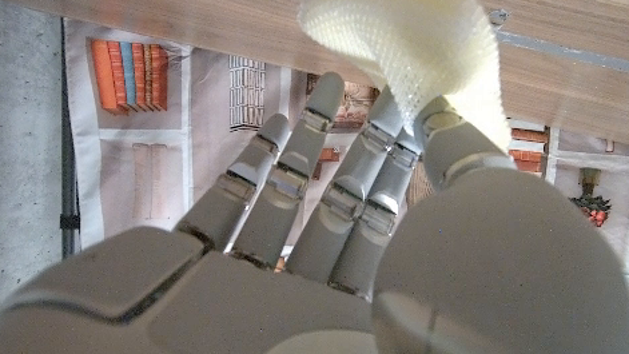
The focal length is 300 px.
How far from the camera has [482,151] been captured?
0.271 feet

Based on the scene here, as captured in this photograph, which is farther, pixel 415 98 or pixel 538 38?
pixel 538 38

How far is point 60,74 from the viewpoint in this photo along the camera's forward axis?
0.617m

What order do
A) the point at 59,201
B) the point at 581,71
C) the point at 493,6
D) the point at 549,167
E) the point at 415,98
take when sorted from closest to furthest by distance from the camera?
1. the point at 415,98
2. the point at 493,6
3. the point at 581,71
4. the point at 549,167
5. the point at 59,201

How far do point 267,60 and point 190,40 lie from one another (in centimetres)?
12.0

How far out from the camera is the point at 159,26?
18.05 inches

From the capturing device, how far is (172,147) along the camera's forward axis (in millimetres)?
570

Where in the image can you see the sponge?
(414, 42)

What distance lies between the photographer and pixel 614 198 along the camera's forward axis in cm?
53.4

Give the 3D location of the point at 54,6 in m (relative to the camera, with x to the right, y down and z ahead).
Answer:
(-0.372, -0.224, 0.470)

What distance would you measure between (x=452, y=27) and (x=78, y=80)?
25.54 inches

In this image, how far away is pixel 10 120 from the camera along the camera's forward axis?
0.536 meters

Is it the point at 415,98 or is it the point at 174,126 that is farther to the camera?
the point at 174,126

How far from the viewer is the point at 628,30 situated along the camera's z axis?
220 millimetres

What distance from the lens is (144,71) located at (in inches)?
22.26

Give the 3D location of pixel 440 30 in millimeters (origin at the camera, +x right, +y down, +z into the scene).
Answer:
(42, -45, 100)

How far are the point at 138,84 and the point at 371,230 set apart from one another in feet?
1.930

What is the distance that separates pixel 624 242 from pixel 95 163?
3.332 ft
